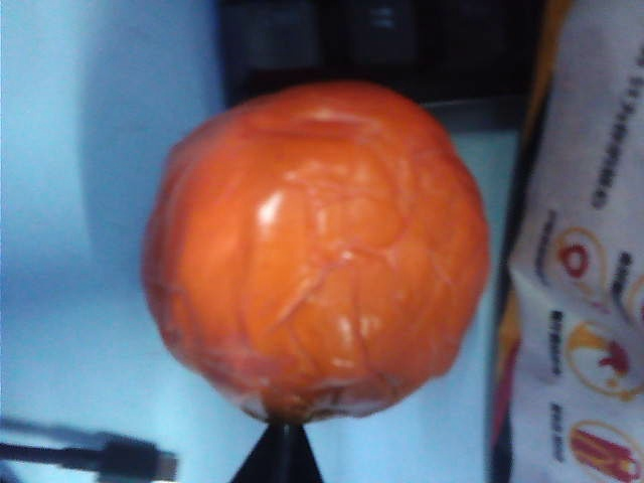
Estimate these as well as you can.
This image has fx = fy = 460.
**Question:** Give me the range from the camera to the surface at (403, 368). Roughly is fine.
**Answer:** 89 mm

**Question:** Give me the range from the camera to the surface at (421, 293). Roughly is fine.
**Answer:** 85 mm

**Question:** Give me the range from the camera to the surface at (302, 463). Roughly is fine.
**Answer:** 80 mm

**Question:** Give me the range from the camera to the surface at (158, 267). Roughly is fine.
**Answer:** 86 mm

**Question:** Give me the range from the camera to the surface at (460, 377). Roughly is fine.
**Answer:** 171 mm

